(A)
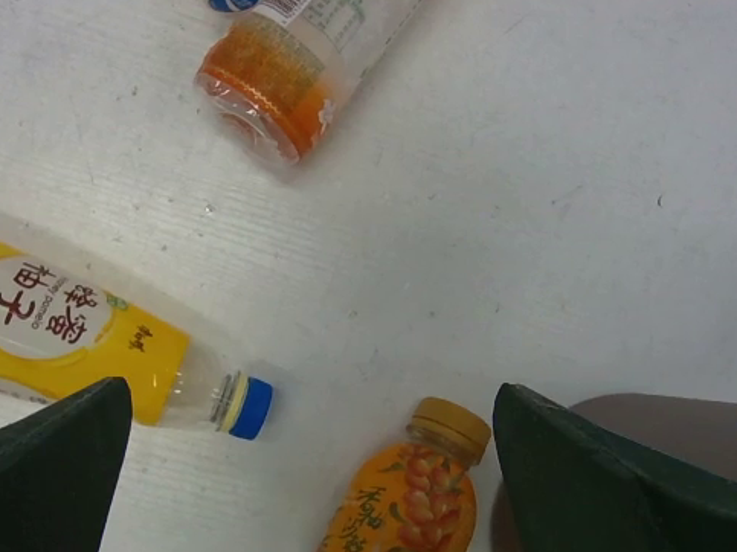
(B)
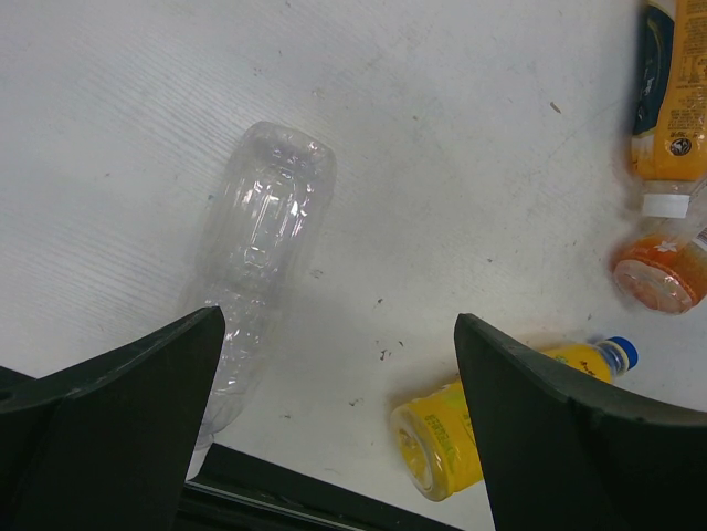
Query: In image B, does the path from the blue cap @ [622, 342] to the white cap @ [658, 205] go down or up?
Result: Up.
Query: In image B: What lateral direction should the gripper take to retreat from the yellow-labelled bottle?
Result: Left.
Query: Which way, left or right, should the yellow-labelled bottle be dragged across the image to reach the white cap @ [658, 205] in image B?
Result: Right.
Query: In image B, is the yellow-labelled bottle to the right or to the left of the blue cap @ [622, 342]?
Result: Left.
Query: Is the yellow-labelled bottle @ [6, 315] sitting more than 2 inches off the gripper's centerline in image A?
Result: Yes.
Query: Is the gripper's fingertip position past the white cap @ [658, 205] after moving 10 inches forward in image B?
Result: Yes.
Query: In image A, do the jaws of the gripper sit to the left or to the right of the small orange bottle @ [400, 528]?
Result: Left.
